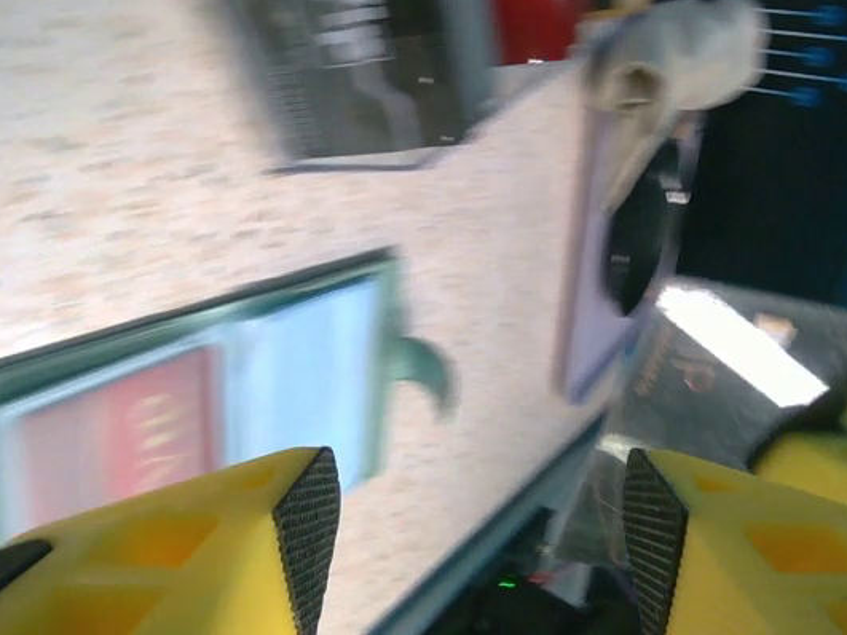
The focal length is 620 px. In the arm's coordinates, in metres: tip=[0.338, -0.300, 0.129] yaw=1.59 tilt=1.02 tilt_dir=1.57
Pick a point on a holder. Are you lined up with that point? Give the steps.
Holder: pixel (201, 380)
Going straight down, the gripper lands at: (67, 274)
Error right in the image ~ 0.023 m
Error up in the image ~ -0.046 m
Image right, in the arm's axes = (cos(yaw), sin(yaw)) = (cos(1.59), sin(1.59)) = (-0.019, 1.000)
Image up, in the arm's axes = (-sin(yaw), cos(yaw)) = (-1.000, -0.019)
Move = error right * image right + error up * image up = 0.023 * (-0.019, 1.000) + (-0.046) * (-1.000, -0.019) = (0.046, 0.024) m
New position = tip + move = (0.338, -0.300) + (0.046, 0.024) = (0.384, -0.276) m
Length of the move = sqrt(0.046**2 + 0.024**2) = 0.052 m
Lined up (within 0.02 m)? 0.052 >= 0.02, so no
